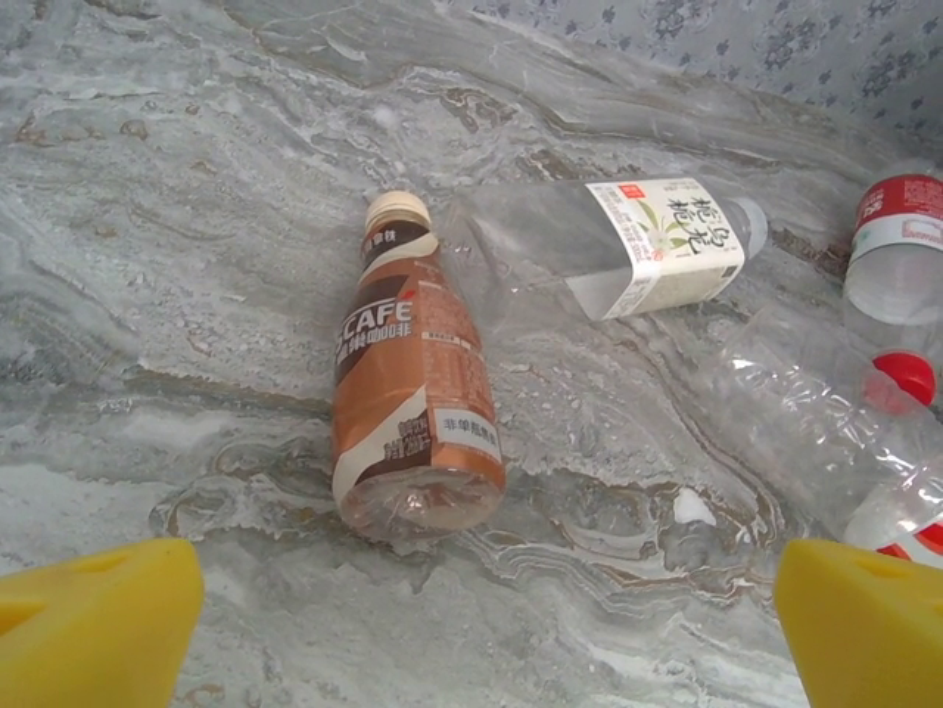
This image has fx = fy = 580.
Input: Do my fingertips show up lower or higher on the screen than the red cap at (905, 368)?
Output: lower
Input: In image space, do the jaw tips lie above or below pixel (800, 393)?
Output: below
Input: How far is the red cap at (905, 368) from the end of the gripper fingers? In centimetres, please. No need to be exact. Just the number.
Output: 31
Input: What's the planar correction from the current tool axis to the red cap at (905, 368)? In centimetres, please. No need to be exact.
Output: 22 right; 6 down
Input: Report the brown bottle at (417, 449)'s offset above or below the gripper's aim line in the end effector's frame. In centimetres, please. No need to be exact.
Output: 3 down
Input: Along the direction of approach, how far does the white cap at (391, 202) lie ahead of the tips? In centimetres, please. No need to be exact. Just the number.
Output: 21
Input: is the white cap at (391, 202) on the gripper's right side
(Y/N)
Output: N
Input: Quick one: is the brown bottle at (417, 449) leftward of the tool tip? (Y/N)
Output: Y
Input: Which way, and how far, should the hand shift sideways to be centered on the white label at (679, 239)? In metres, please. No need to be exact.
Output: 0.10 right
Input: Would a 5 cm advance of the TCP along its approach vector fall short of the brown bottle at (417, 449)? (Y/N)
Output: Y
